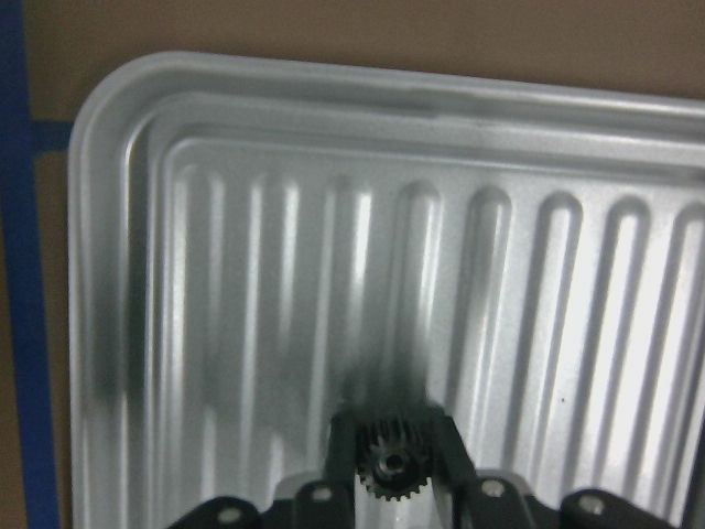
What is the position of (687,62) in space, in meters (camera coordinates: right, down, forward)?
(0.093, -0.056, 0.142)

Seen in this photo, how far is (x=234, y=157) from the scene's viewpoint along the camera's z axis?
13.9 cm

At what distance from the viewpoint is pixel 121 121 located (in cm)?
13.1

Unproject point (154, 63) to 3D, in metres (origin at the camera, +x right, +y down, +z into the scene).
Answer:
(-0.048, -0.048, 0.123)

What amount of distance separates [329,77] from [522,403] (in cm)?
11.0

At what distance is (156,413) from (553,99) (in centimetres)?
14.2

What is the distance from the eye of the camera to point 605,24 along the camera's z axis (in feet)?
0.456

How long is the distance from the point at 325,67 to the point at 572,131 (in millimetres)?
71

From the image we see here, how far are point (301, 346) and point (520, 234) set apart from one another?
0.234 feet

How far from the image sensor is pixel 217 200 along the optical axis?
0.141 meters

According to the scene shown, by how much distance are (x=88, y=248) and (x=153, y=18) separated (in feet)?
0.204

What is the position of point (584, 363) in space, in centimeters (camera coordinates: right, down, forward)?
(7.0, 3.0, 15.5)

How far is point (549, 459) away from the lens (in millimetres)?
160

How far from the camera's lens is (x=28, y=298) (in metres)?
0.145

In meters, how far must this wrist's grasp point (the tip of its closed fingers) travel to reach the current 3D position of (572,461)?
0.057

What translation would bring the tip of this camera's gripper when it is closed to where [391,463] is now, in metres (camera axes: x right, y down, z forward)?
(-0.001, -0.002, -0.016)

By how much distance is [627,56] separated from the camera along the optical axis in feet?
0.462

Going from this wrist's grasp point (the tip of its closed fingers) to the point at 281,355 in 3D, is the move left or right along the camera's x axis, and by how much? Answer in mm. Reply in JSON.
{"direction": "left", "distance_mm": 33}

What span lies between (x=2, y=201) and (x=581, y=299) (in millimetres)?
166

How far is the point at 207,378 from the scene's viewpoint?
5.90 inches

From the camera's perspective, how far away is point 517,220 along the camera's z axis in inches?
5.77
